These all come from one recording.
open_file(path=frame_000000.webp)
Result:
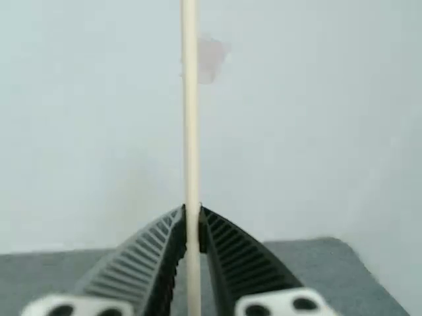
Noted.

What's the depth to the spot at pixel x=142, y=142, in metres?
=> 0.456 m
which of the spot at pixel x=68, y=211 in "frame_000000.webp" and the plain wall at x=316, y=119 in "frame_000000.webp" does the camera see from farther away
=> The plain wall at x=316, y=119 in "frame_000000.webp"
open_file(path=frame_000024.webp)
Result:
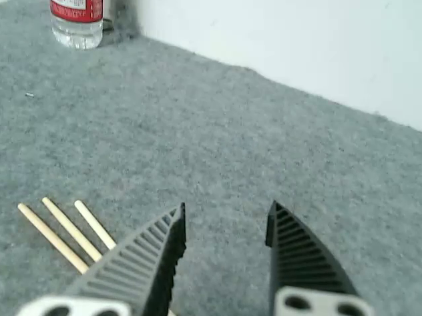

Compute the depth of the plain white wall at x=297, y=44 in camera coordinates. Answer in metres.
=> 0.399 m
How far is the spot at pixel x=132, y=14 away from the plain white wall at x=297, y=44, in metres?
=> 0.242 m
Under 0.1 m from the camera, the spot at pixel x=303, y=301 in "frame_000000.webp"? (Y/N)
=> Y
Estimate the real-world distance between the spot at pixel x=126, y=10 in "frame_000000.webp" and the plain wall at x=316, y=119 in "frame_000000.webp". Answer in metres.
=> 0.379 m
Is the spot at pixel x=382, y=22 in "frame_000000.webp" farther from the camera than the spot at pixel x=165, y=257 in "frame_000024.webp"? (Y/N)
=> Y
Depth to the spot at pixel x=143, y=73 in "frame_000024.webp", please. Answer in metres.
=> 0.387 m
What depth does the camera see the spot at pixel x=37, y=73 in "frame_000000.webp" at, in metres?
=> 0.358 m
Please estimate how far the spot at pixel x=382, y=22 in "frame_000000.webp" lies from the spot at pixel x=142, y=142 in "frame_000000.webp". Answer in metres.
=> 0.435 m
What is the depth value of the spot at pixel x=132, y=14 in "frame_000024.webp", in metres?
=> 0.446 m
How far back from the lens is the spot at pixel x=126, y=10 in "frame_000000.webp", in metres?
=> 0.352 m
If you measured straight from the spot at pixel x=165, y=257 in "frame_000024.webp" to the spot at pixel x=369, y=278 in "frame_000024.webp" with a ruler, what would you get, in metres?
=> 0.203 m
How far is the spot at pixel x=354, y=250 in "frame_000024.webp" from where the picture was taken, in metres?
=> 0.251 m
